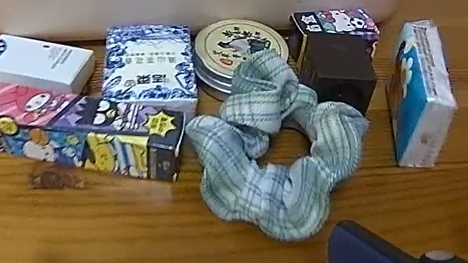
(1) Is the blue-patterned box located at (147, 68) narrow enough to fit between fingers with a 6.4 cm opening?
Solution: Yes
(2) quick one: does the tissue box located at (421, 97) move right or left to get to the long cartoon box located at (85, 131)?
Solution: left
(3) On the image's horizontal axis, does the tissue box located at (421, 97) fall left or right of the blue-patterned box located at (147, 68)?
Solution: right
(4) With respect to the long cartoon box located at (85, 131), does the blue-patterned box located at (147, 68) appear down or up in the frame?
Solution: up
